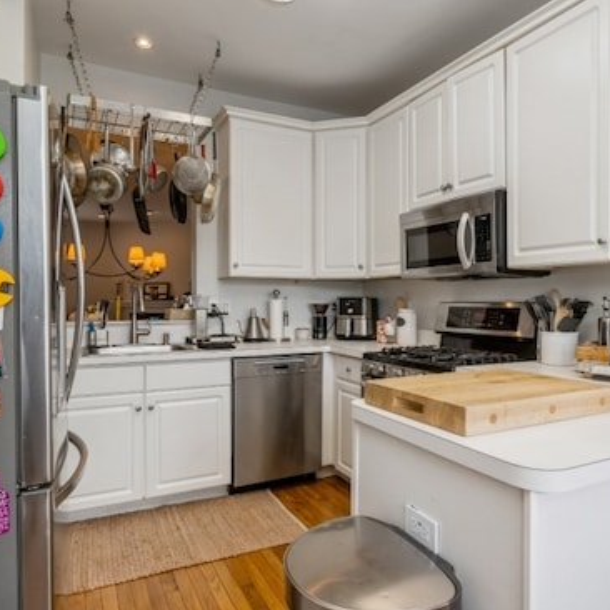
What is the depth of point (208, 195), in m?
3.043
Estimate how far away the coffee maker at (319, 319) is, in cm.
366.6
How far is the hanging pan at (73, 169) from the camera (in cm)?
246.7
